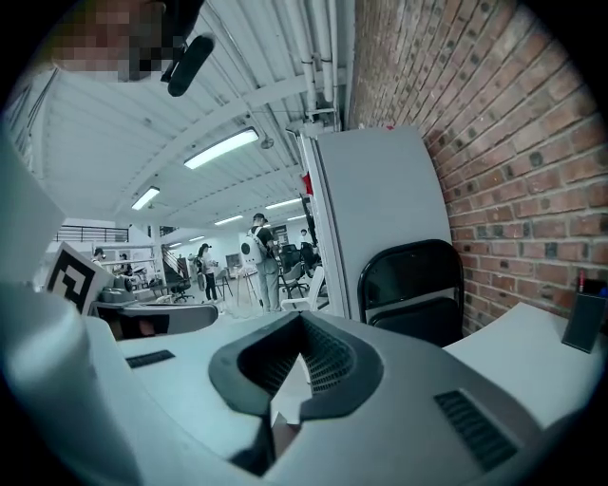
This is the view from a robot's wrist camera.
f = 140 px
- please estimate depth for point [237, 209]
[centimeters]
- 434.9 cm
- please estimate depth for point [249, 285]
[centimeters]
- 358.2 cm
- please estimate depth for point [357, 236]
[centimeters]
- 51.1 cm
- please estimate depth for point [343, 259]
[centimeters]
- 52.3 cm
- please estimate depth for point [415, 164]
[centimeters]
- 46.4 cm
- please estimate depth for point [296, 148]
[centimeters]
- 237.7 cm
